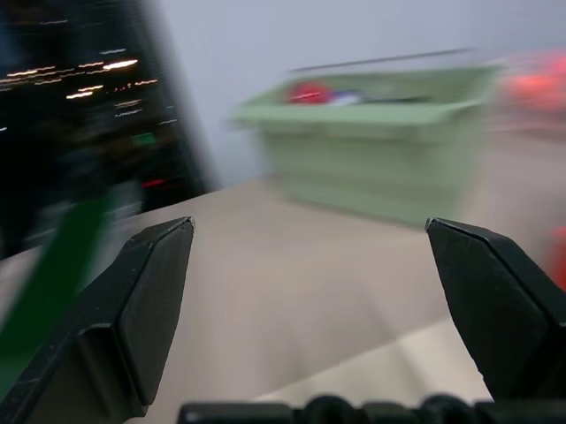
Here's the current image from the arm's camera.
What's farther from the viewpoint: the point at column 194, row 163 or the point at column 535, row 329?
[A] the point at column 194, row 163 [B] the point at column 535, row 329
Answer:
[A] the point at column 194, row 163
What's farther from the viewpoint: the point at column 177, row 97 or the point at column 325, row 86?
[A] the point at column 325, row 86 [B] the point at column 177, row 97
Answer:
[B] the point at column 177, row 97
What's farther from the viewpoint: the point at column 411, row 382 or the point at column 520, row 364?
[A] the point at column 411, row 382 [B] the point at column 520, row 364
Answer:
[A] the point at column 411, row 382
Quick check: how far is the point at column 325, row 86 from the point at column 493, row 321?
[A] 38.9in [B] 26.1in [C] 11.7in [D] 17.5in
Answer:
[D] 17.5in
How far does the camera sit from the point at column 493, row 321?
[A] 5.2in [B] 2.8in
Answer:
[B] 2.8in
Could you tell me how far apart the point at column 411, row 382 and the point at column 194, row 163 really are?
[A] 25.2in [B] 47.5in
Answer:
[A] 25.2in
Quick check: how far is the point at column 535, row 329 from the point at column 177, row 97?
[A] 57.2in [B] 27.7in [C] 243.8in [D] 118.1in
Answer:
[B] 27.7in
